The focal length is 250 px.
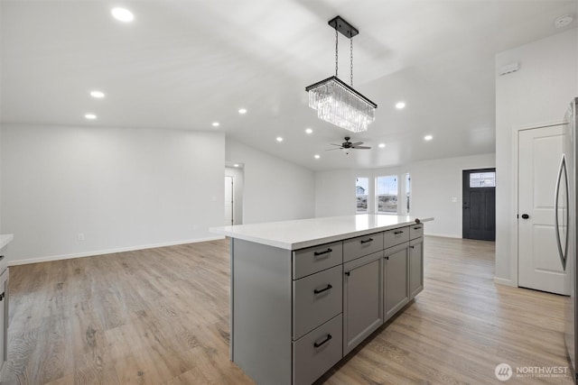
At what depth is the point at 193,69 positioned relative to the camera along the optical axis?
3305mm

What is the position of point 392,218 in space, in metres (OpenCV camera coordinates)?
(1.10, 0.28, 2.69)

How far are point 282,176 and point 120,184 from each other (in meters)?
5.23

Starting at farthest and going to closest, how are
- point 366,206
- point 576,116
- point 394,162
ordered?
point 366,206
point 394,162
point 576,116

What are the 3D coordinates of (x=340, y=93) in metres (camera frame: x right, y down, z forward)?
(0.49, -0.96, 2.43)

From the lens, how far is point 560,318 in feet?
7.52

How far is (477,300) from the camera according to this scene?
107 inches

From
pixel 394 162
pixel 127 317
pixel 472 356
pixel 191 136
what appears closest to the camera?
pixel 472 356

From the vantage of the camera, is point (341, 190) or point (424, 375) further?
point (341, 190)

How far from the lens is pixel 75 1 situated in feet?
6.57

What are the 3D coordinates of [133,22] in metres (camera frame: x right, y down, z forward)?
(-1.42, -1.55, 2.29)

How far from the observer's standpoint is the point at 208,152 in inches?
251

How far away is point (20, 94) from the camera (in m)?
3.42

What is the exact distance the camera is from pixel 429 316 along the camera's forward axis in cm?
238

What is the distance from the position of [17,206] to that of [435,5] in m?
6.74

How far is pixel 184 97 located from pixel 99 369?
12.3 ft

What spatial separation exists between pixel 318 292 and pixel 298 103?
13.7 ft

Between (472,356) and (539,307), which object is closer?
(472,356)

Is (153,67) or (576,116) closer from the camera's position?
(576,116)

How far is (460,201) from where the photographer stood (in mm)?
6953

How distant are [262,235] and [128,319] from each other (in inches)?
73.5

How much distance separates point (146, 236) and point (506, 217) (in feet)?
21.0

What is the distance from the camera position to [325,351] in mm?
1509
